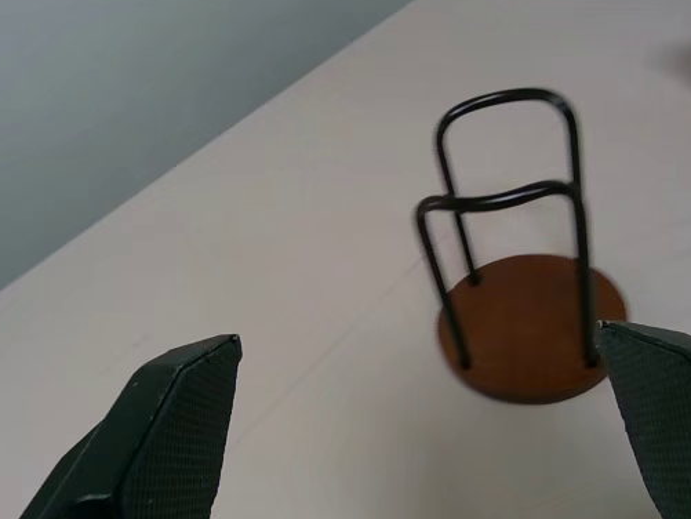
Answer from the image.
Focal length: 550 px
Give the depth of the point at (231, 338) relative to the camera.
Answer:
The depth is 10.0 centimetres.
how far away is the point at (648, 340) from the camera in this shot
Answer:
8.7 centimetres from the camera.
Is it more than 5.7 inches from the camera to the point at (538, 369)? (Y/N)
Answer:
Y
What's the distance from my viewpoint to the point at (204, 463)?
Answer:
Roughly 8.3 centimetres from the viewpoint.
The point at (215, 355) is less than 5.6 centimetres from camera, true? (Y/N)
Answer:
N
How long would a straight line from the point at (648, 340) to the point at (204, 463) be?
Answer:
Looks like 7.3 centimetres.
